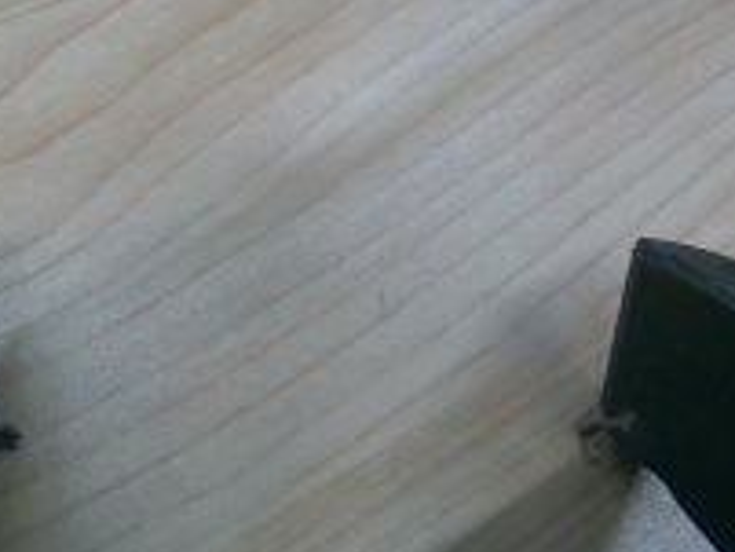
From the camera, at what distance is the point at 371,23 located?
13.1 cm

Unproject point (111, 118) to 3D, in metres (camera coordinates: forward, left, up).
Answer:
(0.115, 0.039, 0.024)

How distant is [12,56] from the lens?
11.7cm

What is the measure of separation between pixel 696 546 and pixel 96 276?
0.267 ft

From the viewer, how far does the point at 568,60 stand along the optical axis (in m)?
0.134

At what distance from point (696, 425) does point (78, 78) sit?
9.5 cm

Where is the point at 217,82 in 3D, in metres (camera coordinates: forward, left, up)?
(0.121, 0.023, 0.030)

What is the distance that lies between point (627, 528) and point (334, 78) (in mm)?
74

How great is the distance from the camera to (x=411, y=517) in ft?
0.323

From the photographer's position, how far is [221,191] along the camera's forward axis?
113mm

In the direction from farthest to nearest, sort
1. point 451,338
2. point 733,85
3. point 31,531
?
point 733,85 → point 451,338 → point 31,531

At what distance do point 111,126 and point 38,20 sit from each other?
0.025 meters

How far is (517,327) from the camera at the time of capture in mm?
112

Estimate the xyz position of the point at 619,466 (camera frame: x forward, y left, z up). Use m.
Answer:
(0.105, -0.030, -0.023)

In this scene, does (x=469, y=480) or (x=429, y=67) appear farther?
(x=429, y=67)

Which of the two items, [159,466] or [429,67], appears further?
[429,67]

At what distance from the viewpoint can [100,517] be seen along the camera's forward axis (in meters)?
0.091

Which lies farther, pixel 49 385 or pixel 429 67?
pixel 429 67

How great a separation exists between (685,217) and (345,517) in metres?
0.066

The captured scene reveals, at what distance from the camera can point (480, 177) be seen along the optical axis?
0.397 ft

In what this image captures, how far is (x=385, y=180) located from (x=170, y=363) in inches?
1.64

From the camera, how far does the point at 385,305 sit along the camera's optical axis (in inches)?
4.31

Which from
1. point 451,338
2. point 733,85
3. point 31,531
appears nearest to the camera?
point 31,531
